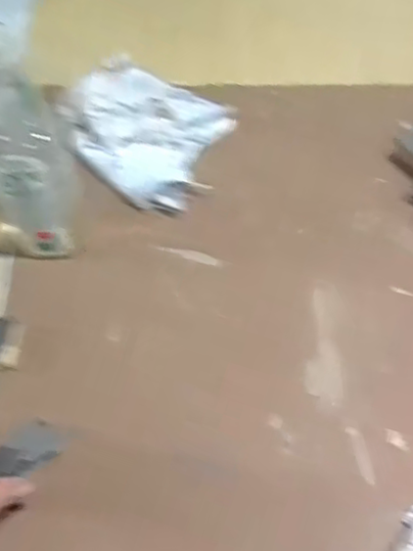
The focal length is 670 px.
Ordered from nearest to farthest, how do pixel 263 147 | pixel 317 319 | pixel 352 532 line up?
pixel 352 532 < pixel 317 319 < pixel 263 147

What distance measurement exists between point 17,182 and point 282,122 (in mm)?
342

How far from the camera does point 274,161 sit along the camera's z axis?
791mm

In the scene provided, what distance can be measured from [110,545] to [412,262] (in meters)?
0.359

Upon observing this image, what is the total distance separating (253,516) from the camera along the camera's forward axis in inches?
21.10

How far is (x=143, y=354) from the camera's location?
586 mm

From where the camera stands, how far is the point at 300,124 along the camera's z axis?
30.49 inches

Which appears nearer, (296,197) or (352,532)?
(352,532)

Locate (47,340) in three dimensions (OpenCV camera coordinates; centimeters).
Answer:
(-13.5, 5.9, 57.7)

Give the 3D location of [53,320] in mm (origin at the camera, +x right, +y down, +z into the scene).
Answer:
(-132, 42, 589)

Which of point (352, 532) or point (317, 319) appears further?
point (317, 319)

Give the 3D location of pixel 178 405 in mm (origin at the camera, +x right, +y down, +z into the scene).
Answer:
(-24, 113, 563)

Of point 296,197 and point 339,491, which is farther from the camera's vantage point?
point 296,197

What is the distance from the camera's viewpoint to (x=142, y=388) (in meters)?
0.568

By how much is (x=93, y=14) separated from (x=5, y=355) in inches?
21.36

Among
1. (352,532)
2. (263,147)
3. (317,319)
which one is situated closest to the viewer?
(352,532)

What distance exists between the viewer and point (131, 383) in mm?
569

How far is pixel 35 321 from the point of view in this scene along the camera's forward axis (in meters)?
0.587

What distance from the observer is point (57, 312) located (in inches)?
23.37

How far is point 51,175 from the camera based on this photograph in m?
0.576

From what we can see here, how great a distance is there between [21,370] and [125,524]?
0.507ft

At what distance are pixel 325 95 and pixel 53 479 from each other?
1.650ft

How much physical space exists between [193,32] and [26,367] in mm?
597
